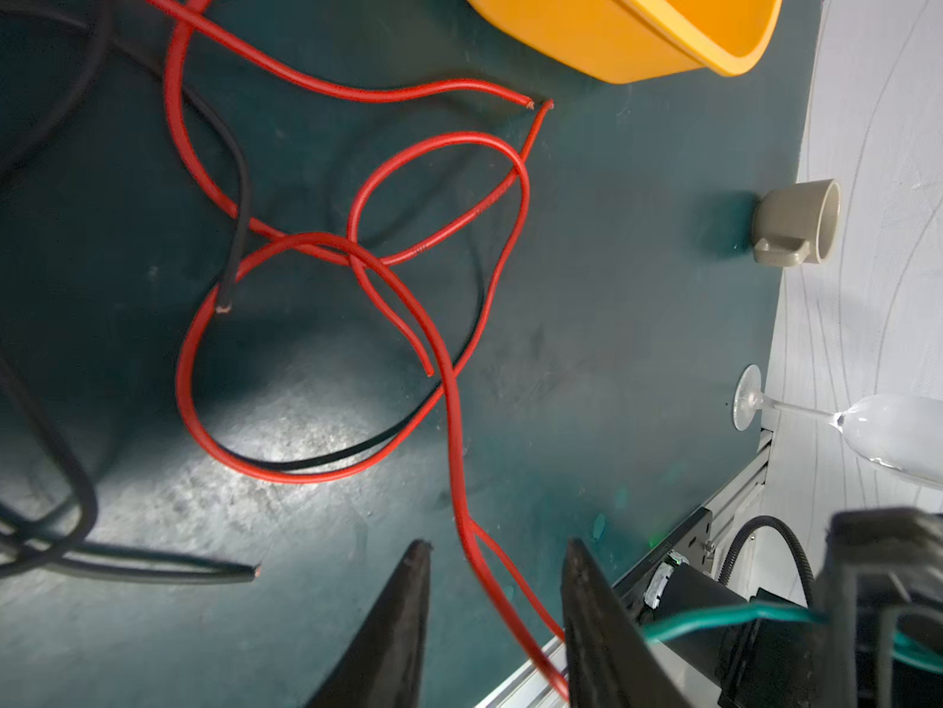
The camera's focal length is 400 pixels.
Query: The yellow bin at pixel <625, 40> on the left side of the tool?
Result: no
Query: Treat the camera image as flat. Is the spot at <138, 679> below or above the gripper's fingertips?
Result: below
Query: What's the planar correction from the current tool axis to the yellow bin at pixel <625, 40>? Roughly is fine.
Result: right: 5 cm / up: 11 cm
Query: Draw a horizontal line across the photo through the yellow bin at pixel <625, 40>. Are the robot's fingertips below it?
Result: yes
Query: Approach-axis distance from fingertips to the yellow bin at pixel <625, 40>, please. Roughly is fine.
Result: 11 cm
